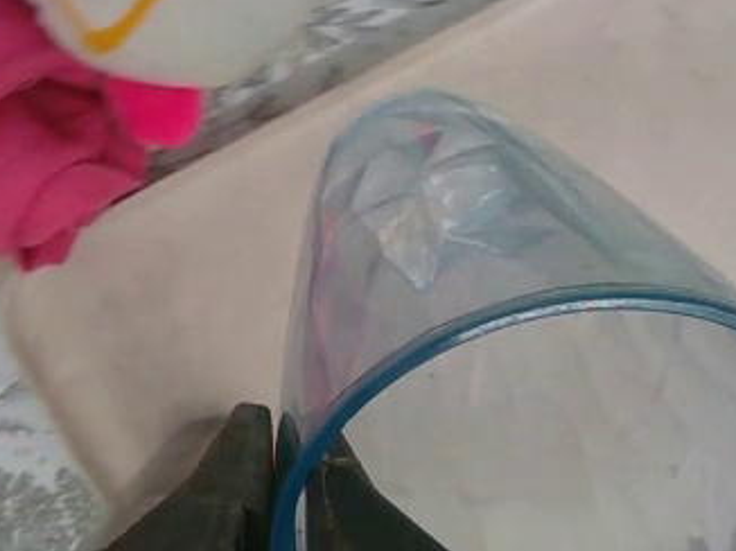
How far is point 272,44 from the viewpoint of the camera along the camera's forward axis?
30.5 cm

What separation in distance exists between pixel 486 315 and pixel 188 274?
0.923 ft

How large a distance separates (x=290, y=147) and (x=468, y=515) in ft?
0.777

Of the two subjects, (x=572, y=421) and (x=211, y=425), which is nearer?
(x=572, y=421)

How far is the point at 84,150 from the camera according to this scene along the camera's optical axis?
323mm

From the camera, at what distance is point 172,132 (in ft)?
1.073

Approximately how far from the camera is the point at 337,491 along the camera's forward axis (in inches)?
4.05

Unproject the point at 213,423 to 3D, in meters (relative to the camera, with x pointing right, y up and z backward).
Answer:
(-0.069, -0.066, -0.389)

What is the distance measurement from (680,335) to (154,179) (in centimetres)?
26.8

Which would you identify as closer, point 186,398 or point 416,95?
point 416,95

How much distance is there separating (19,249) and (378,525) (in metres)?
0.277

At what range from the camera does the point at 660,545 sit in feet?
0.486

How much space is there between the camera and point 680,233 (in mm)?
378

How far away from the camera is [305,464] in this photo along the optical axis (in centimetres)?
11.4

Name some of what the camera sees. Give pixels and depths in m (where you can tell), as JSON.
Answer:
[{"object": "tray", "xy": [696, 71], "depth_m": 0.367}, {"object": "blue glass", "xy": [538, 342]}]

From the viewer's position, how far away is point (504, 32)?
1.185ft

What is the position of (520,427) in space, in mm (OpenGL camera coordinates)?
(27, -28, -163)

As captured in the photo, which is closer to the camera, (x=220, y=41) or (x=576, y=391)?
(x=576, y=391)
